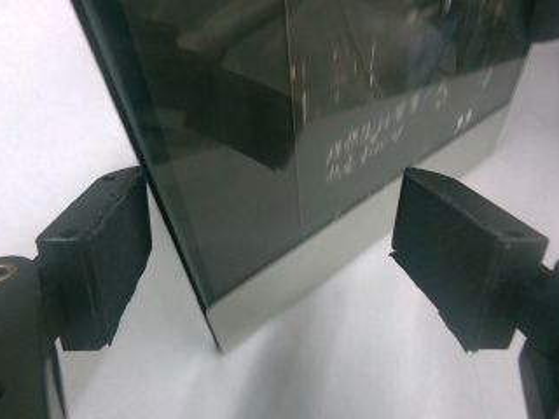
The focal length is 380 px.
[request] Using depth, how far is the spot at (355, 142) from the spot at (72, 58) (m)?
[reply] 0.192 metres
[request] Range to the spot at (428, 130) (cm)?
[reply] 14.2 centimetres
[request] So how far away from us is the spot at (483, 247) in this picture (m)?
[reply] 0.075 metres
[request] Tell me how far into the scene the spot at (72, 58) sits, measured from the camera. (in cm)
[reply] 21.8 centimetres
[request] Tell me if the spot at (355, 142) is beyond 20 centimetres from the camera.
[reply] No
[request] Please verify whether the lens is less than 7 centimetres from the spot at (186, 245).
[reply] No
